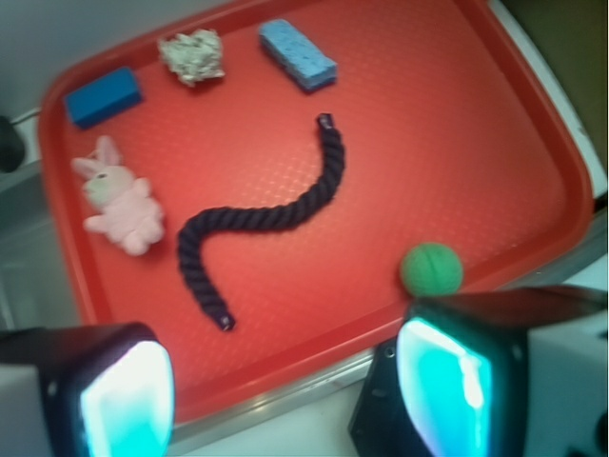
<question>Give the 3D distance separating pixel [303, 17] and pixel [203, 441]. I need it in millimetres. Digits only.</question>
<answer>348</answer>
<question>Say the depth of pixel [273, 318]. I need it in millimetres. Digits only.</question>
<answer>225</answer>
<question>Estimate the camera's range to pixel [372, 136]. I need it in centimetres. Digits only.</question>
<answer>24.6</answer>
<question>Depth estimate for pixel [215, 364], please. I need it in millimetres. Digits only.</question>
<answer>221</answer>
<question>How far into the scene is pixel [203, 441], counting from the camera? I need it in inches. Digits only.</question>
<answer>8.2</answer>
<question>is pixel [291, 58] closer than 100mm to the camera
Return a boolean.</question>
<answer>false</answer>
